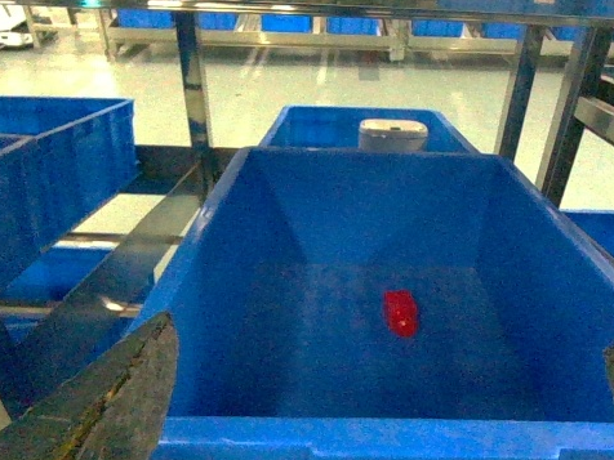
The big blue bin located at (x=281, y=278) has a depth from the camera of 70.0 cm.
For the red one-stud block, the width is 3.8 cm.
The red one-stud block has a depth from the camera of 60.2 cm.
